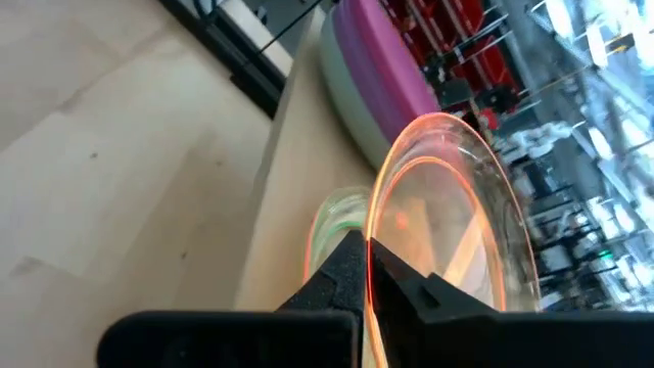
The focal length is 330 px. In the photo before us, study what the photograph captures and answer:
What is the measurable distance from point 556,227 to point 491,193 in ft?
16.423

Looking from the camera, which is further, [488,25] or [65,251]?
[488,25]

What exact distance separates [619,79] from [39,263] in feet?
16.942

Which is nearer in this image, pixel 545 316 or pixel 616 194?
pixel 545 316

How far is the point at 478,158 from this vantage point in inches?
6.69

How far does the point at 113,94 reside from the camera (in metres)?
0.273

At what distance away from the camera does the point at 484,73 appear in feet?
12.121

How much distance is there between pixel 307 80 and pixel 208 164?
14.4cm

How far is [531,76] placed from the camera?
3.958m

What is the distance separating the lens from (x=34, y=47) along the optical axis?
0.781 ft

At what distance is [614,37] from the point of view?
366.1 cm

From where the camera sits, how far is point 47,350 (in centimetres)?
17.6

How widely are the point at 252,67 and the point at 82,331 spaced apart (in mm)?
340

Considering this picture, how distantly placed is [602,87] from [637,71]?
31.6 cm

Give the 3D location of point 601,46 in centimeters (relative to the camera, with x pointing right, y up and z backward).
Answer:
(314.0, 161.1, -375.6)

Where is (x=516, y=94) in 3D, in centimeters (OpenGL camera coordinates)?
(211.1, 103.2, -366.7)

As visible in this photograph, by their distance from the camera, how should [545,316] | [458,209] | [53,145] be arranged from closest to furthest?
1. [545,316]
2. [458,209]
3. [53,145]

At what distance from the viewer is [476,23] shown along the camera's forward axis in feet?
11.281

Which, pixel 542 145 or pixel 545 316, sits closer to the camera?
pixel 545 316

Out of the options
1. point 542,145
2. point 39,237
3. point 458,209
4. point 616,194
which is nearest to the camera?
point 458,209

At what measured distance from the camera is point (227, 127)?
371 mm

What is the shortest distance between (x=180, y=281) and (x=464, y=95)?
367.7cm

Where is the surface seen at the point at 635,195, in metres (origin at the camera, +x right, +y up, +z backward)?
(3.617, -0.101, -3.853)
